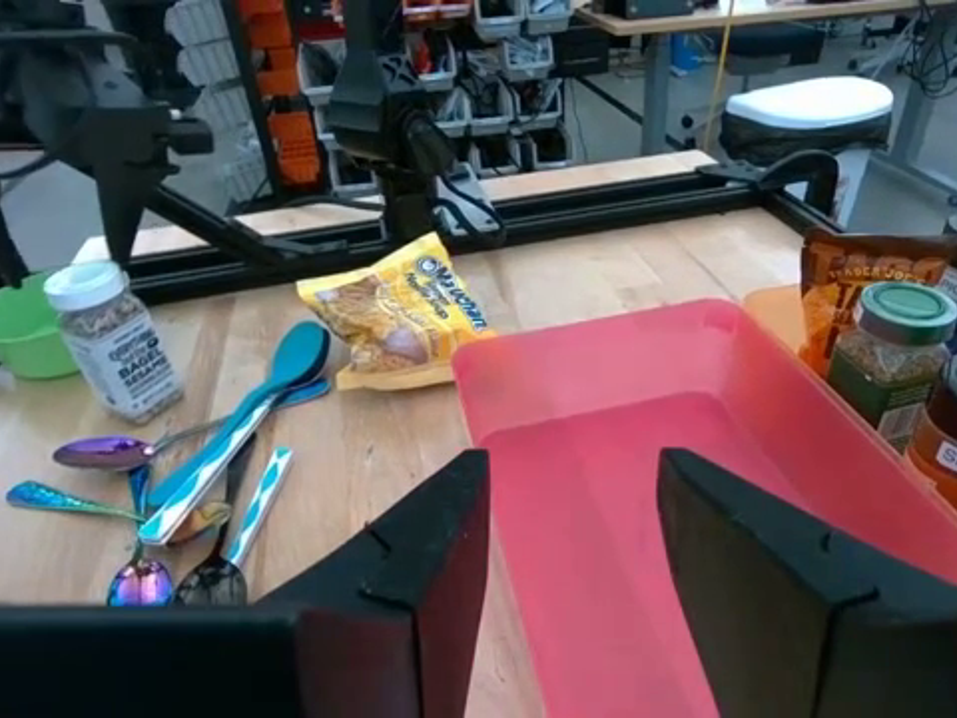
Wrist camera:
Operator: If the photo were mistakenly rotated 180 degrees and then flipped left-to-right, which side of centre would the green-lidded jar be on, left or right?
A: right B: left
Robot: A
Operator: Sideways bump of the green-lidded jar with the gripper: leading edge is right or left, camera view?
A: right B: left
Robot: A
